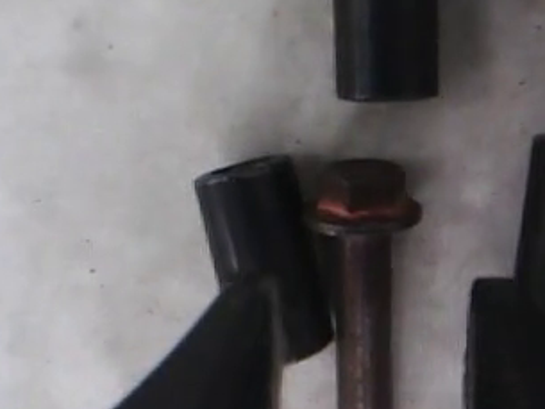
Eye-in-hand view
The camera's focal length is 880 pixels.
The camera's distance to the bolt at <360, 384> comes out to 16.1 cm.
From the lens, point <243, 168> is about 15.7 cm away.
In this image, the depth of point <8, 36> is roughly 17.4 cm.
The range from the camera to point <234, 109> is 16.5 cm.
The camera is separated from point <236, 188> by 15.0 cm.
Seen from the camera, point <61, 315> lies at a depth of 18.3 cm.
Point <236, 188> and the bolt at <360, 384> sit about 4.2 cm from each other.
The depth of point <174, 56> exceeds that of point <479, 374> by 5.9 cm.
